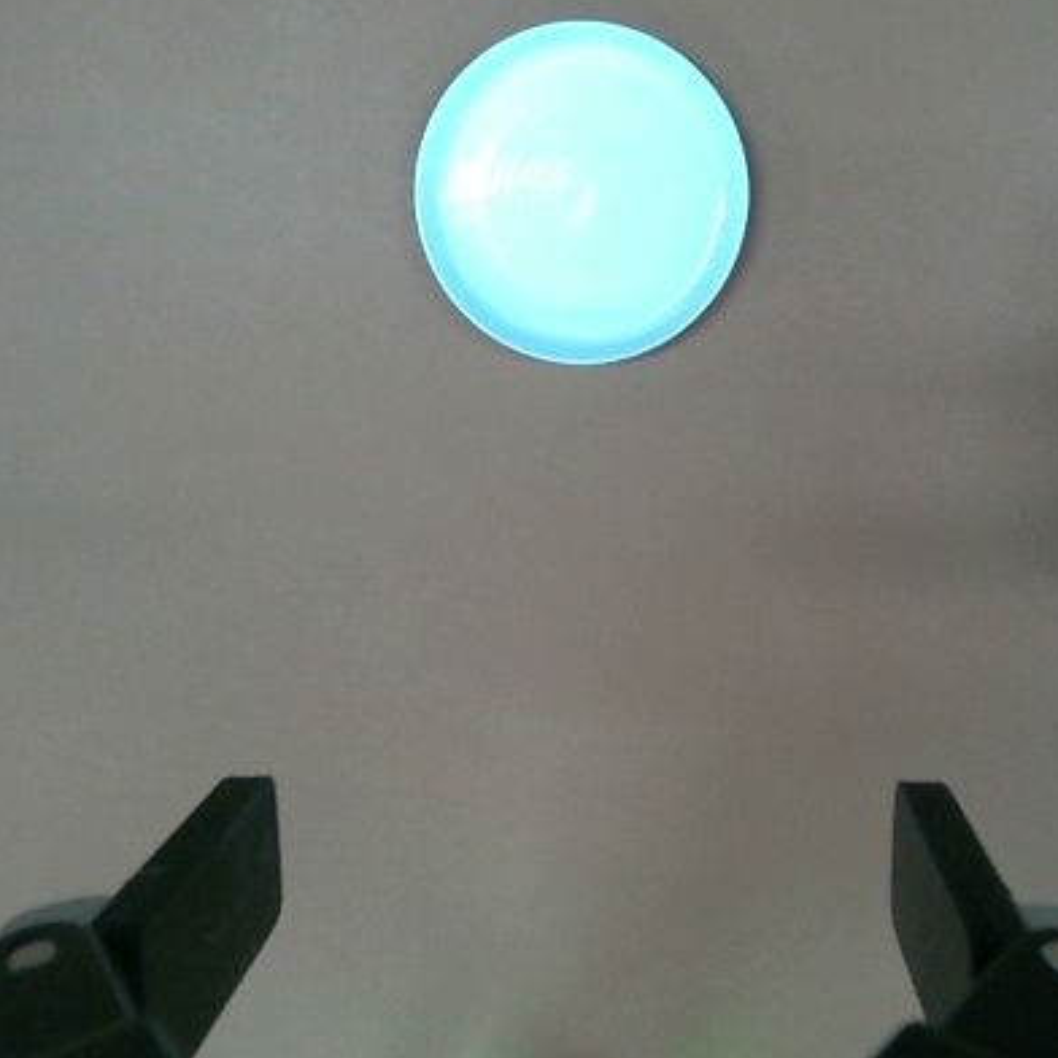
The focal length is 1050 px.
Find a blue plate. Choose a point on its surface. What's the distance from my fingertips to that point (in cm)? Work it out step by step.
Where the fingertips would meet: pixel (584, 838), depth ≈ 16.4 cm
Blue plate: pixel (578, 174), depth ≈ 58.6 cm
Ahead = object depth - fingertip depth = 58.6 - 16.4 = 42.2 cm
Right of the fingertips ≈ -3.0 cm
Down from the fingertips ≈ -21.3 cm
Total distance = sqrt(ahead^2 + right^2 + down^2) = sqrt(42.2^2 + (-3.0)^2 + (-21.3)^2) = 47.4 cm
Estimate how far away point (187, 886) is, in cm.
12.2
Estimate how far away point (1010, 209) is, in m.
0.58
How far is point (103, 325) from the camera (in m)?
0.62
